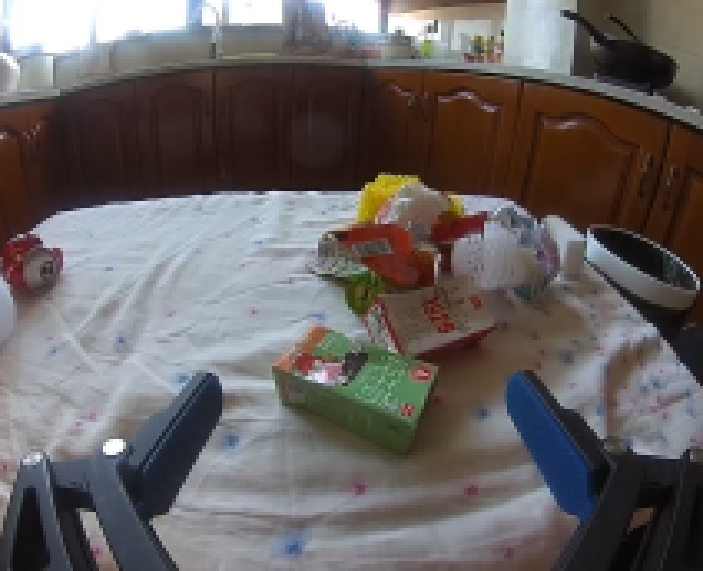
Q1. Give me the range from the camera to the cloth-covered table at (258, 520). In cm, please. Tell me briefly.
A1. 15.1 cm from the camera.

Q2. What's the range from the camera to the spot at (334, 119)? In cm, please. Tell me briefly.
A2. It's 156.0 cm away.

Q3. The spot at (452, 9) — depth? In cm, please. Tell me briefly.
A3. Roughly 151.5 cm.

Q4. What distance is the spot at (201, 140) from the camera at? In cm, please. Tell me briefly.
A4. The spot at (201, 140) sits about 132.9 cm away.

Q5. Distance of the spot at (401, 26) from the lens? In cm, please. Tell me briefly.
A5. Maybe 190.6 cm.

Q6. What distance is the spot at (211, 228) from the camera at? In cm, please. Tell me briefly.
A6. Close to 43.7 cm.

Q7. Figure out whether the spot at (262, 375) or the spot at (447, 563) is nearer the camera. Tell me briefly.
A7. That's the spot at (447, 563).

